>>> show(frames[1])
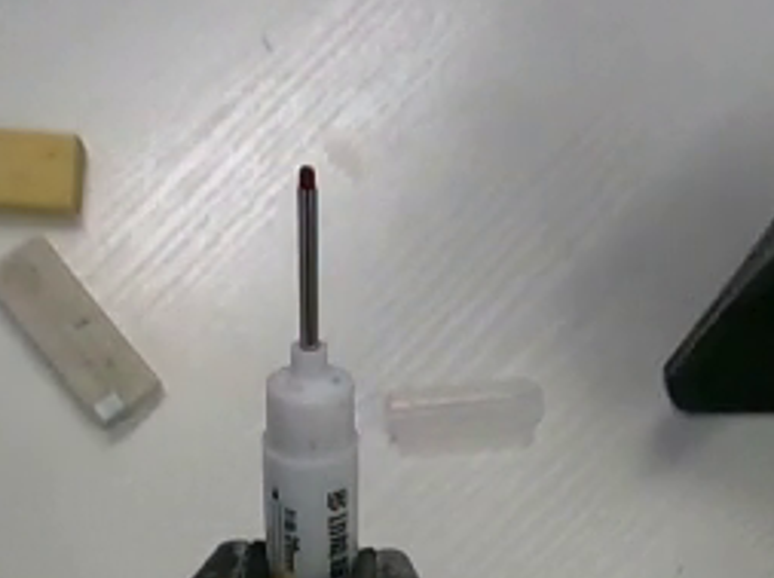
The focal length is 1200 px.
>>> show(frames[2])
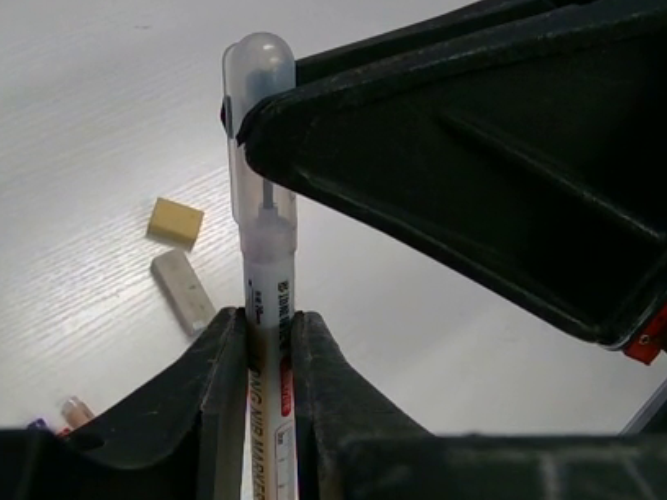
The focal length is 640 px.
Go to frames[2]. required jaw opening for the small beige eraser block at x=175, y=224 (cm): 3.2
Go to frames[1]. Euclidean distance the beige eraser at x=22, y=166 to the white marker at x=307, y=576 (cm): 23.2
